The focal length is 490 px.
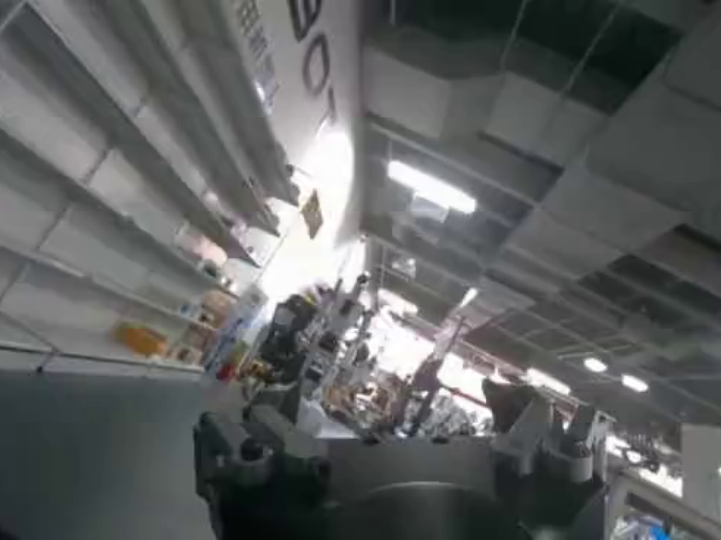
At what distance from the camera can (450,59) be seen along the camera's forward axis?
15.498 feet

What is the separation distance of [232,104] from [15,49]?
1.432 metres

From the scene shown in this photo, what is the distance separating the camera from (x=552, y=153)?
5255 millimetres

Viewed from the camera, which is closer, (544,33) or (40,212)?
(40,212)

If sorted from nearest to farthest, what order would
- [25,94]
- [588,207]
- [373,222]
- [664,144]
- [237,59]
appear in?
1. [25,94]
2. [237,59]
3. [664,144]
4. [588,207]
5. [373,222]

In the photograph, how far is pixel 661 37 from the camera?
367.1 cm

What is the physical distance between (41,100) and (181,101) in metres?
0.639

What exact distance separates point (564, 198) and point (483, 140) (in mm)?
1562

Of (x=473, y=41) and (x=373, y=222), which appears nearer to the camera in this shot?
(x=473, y=41)

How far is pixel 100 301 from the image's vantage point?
2651 millimetres

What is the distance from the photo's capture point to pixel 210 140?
263.1 centimetres

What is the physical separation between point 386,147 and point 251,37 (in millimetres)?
4231

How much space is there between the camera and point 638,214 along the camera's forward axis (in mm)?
4324

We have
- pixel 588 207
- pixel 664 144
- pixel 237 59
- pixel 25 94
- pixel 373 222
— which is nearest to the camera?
pixel 25 94

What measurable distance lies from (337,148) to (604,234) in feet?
10.308

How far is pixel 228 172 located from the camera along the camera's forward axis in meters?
3.044

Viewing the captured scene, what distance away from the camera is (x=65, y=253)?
88.60 inches

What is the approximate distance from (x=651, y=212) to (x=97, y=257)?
13.901 ft

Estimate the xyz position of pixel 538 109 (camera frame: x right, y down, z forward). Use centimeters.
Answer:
(176.9, -159.6, 480.0)

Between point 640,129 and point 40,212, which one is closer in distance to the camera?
point 40,212

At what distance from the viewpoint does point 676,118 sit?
310.1 cm

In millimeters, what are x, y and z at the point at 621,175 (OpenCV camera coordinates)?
(2165, -783, 3956)

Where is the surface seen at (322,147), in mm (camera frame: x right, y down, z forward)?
(-408, -1318, 5285)
